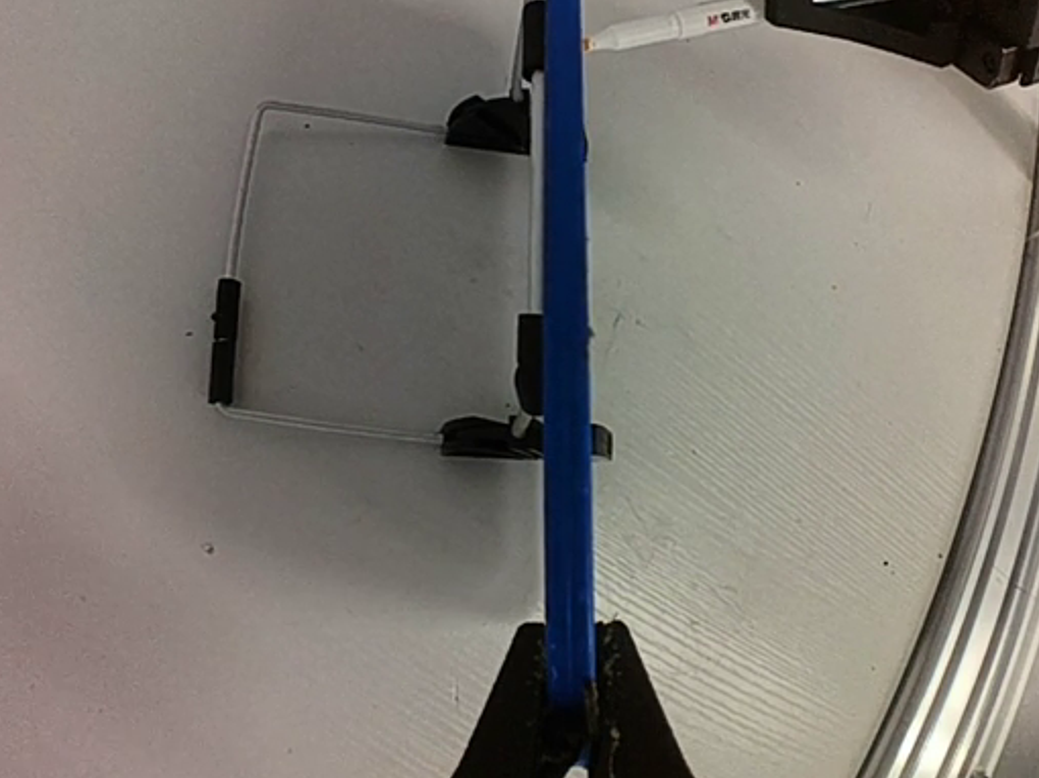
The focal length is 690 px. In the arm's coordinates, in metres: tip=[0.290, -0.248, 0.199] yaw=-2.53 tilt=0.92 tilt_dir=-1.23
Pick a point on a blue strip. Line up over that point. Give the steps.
Blue strip: pixel (567, 381)
Spot straight below the gripper: (427, 606)
Gap right in the picture ≈ -0.009 m, after correcting for the viewing angle (in raw pixels, the point is right of the landing spot)
Gap up in the picture ≈ 0.034 m
Picture right, in the arm's axes = (cos(yaw), sin(yaw)) = (cos(-2.53), sin(-2.53)) = (-0.819, -0.574)
Picture up, in the arm's axes = (-sin(yaw), cos(yaw)) = (0.574, -0.819)
Move = gap right * picture right + gap up * picture up = -0.009 * (-0.819, -0.574) + 0.034 * (0.574, -0.819) = (0.027, -0.023) m
New position = tip + move = (0.290, -0.248) + (0.027, -0.023) = (0.317, -0.271) m
Distance to move = sqrt(0.027^2 + (-0.023)^2) = 0.035 m
Already lined up (within 0.02 m)? 0.035 >= 0.02, so no
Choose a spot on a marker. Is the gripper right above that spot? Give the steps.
Marker: pixel (740, 11)
Spot straight below the gripper: (427, 606)
Gap right in the picture ≈ 0.062 m
Gap up in the picture ≈ 0.174 m
Picture right, in the arm's axes = (cos(yaw), sin(yaw)) = (cos(-2.53), sin(-2.53)) = (-0.819, -0.574)
Picture up, in the arm's axes = (-sin(yaw), cos(yaw)) = (0.574, -0.819)
Move = gap right * picture right + gap up * picture up = 0.062 * (-0.819, -0.574) + 0.174 * (0.574, -0.819) = (0.049, -0.178) m
New position = tip + move = (0.290, -0.248) + (0.049, -0.178) = (0.339, -0.426) m
Distance to move = sqrt(0.049^2 + (-0.178)^2) = 0.185 m
Lined up (within 0.02 m)? 0.185 >= 0.02, so no
